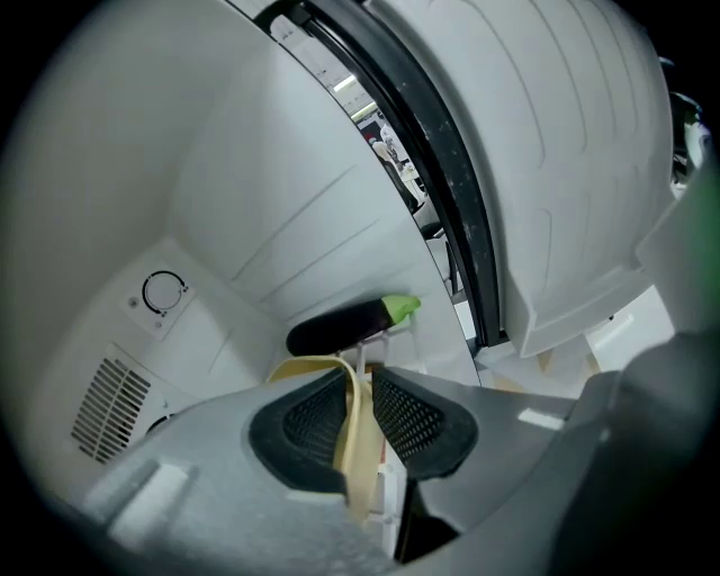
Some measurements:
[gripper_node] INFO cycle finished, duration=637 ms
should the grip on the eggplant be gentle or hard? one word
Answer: gentle
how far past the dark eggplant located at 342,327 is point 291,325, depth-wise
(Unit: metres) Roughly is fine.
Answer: 0.05 metres
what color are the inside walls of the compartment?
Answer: white or light grey
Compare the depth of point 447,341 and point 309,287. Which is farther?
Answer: point 447,341
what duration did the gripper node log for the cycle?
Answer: 637 ms
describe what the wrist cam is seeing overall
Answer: The gripper is reaching into a white compartment that looks like a small fridge, with its door open on the right. A yellowish curved object is between the dark gripper pads, and a dark eggplant with a green end lies just beyond them. Part of a brightly lit room shows through the gap by the door.
